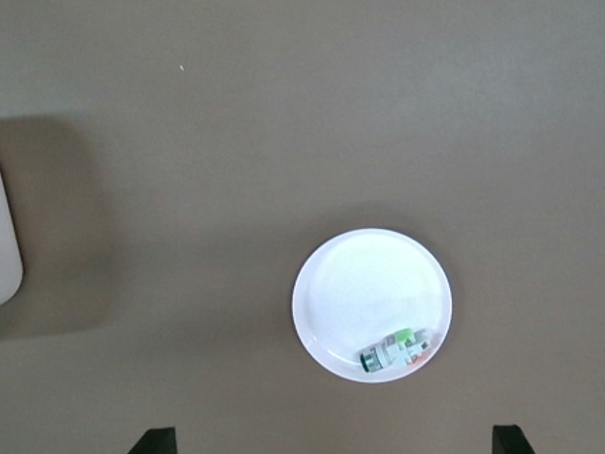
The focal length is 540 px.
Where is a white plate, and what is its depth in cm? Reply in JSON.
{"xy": [372, 282], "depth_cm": 62.4}
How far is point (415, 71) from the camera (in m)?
0.585
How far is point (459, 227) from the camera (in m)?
0.615
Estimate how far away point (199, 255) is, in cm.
62.7
